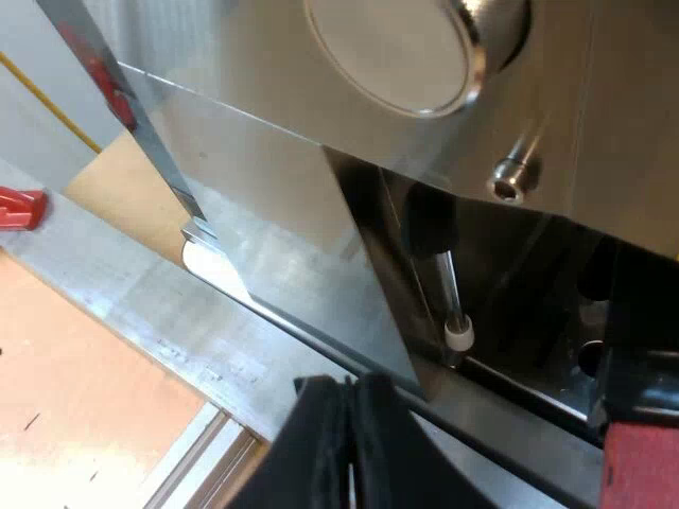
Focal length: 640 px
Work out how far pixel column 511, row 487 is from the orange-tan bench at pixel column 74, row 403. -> 28.3 cm
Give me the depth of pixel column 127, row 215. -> 42.7 cm
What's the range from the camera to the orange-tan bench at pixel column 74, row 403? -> 41.9 cm
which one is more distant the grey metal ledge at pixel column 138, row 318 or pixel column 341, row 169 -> the grey metal ledge at pixel column 138, row 318
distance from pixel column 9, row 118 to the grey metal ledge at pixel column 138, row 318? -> 32.1 cm
